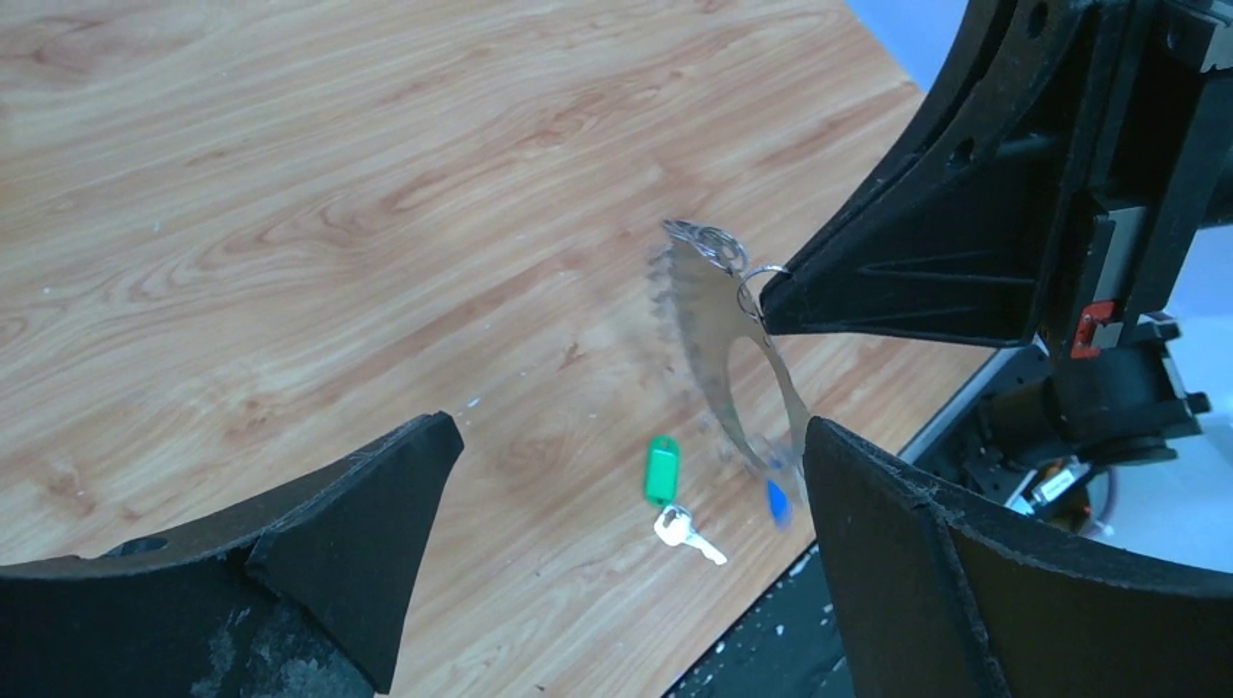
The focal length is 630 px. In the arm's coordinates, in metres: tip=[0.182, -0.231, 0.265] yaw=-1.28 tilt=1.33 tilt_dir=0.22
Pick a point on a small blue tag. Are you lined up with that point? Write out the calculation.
Small blue tag: pixel (780, 502)
Going straight down, the gripper lands at: (501, 553)
Error right in the image ≈ 0.189 m
Error up in the image ≈ 0.044 m
Image right, in the arm's axes = (cos(yaw), sin(yaw)) = (cos(-1.28), sin(-1.28)) = (0.287, -0.958)
Image up, in the arm's axes = (-sin(yaw), cos(yaw)) = (0.958, 0.287)
Move = error right × image right + error up × image up = 0.189 × (0.287, -0.958) + 0.044 × (0.958, 0.287) = (0.096, -0.168) m
New position = tip + move = (0.182, -0.231) + (0.096, -0.168) = (0.278, -0.399) m
Distance to move = √(0.096² + (-0.168)²) = 0.193 m
Lined up (within 0.02 m)? 0.193 ≥ 0.02, so no
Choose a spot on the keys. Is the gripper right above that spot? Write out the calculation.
Keys: pixel (672, 516)
Going straight down, the gripper lands at: (501, 553)
Error right in the image ≈ 0.108 m
Error up in the image ≈ 0.028 m
Image right, in the arm's axes = (cos(yaw), sin(yaw)) = (cos(-1.28), sin(-1.28)) = (0.287, -0.958)
Image up, in the arm's axes = (-sin(yaw), cos(yaw)) = (0.958, 0.287)
Move = error right × image right + error up × image up = 0.108 × (0.287, -0.958) + 0.028 × (0.958, 0.287) = (0.058, -0.095) m
New position = tip + move = (0.182, -0.231) + (0.058, -0.095) = (0.240, -0.326) m
Distance to move = √(0.058² + (-0.095)²) = 0.111 m
Lined up (within 0.02 m)? 0.111 ≥ 0.02, so no
